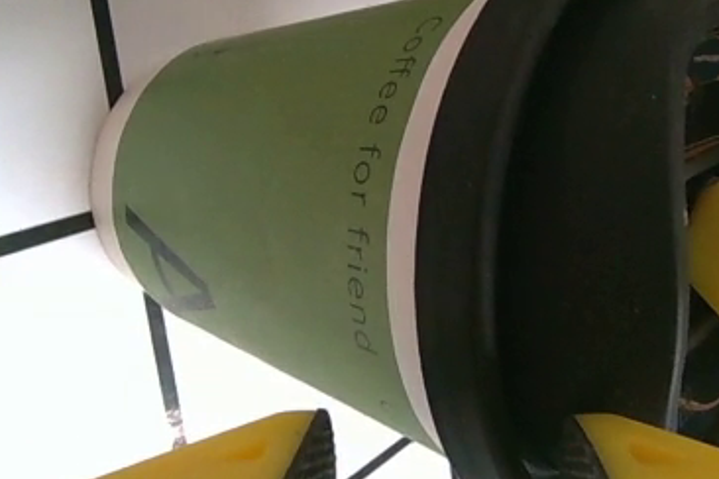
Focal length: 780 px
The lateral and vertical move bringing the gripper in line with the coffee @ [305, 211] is 0.02 m left and 0.02 m up.
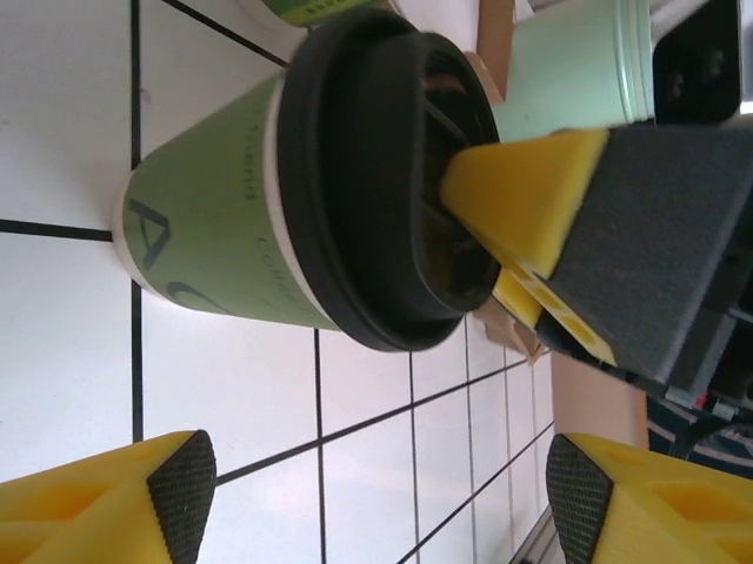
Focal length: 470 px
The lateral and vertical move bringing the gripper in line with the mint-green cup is 0.15 m right and 0.07 m up.
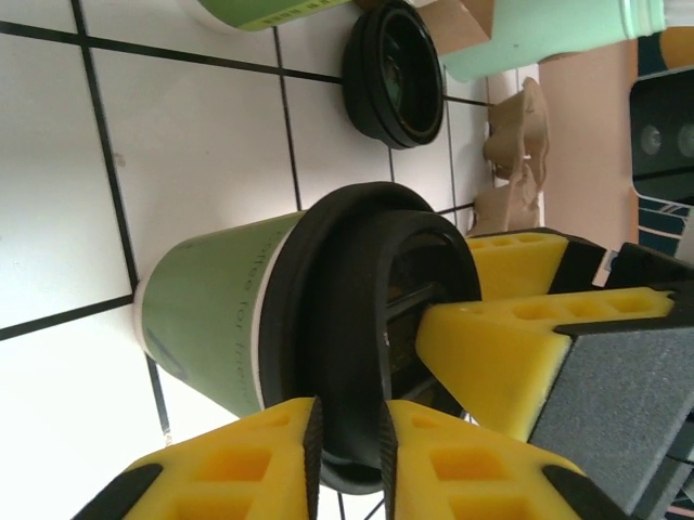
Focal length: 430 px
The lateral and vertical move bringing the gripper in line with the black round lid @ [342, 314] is 0.00 m left and 0.02 m up.
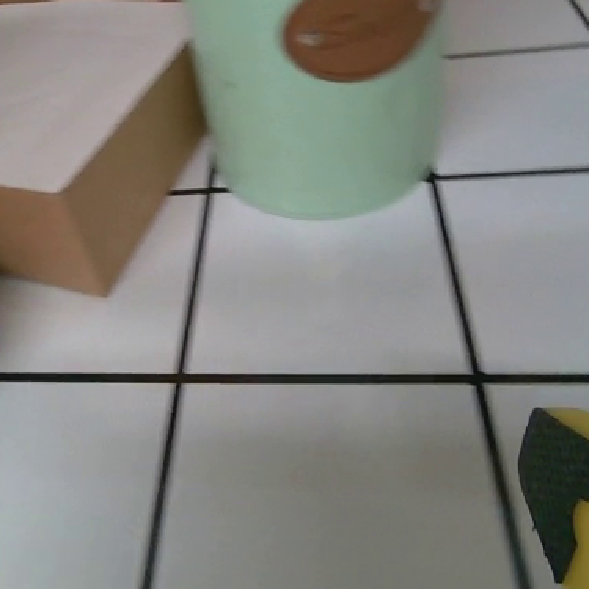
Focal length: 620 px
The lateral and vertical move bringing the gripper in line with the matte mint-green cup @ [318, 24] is 0.03 m right and 0.04 m up.
